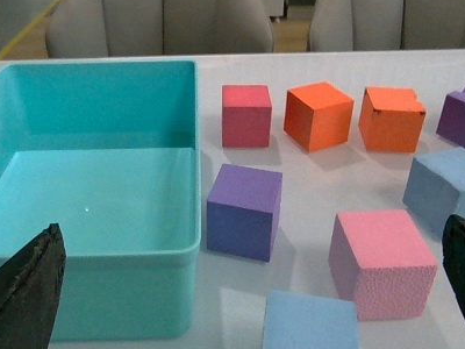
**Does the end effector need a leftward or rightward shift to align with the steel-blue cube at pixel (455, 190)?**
Right

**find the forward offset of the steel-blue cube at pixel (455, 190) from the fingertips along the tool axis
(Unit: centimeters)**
25.0 cm

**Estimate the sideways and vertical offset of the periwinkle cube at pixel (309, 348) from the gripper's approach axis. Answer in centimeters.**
5.9 cm to the right / 19.0 cm down

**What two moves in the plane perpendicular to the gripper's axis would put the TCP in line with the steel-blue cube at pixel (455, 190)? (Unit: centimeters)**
22.1 cm to the right / 18.9 cm down

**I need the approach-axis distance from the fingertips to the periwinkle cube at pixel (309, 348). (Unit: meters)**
0.097 m

